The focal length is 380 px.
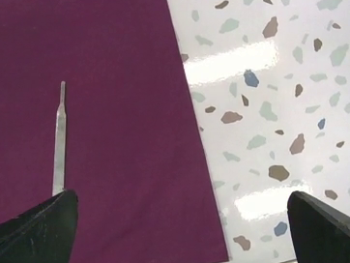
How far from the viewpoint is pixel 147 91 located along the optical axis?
1.270 ft

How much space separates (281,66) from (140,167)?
6.84 inches

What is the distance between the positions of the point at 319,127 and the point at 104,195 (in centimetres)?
22.8

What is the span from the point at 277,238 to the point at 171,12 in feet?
0.830

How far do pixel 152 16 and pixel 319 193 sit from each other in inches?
9.67

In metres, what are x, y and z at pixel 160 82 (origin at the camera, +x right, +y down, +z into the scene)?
(-0.015, -0.048, 0.387)

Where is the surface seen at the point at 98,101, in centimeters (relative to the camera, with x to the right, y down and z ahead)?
(-7.7, -3.0, 39.0)

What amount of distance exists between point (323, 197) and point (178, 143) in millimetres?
157

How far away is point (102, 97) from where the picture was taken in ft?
1.279

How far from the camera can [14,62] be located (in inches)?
15.56

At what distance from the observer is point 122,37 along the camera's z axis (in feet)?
1.277

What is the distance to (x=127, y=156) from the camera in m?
0.388

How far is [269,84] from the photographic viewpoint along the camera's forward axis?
382 mm

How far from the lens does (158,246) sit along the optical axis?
1.265ft

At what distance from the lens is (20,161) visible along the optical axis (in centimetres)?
39.4

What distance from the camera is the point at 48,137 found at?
1.288ft

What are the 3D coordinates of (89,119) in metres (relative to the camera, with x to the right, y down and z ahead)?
(-0.087, -0.012, 0.390)

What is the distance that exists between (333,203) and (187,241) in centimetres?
15.4
